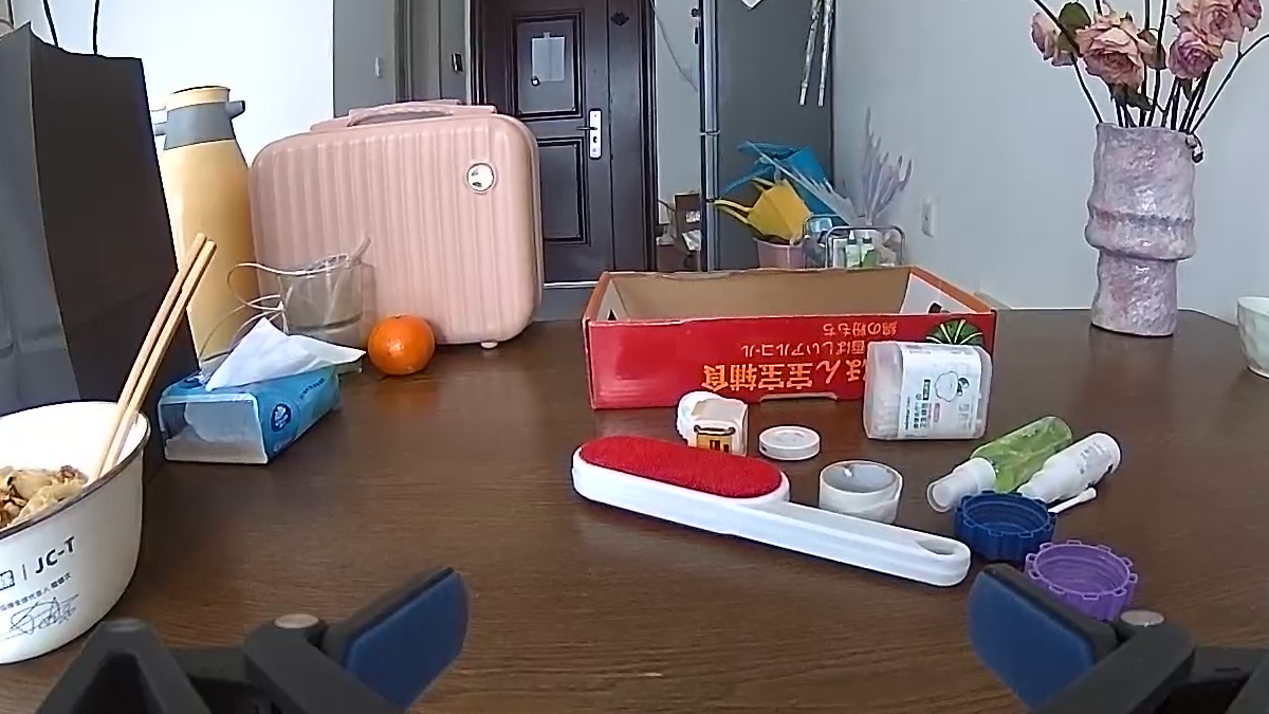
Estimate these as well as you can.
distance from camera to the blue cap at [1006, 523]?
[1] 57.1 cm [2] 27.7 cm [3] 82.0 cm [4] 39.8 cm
4

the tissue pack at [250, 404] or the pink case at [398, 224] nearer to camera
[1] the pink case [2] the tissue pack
2

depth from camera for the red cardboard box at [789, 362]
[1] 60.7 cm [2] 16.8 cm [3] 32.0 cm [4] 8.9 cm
1

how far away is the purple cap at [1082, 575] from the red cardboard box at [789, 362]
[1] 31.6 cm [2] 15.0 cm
1

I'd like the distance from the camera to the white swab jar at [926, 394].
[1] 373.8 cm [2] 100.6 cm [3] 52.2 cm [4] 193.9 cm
3

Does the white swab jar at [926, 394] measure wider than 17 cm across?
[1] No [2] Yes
1

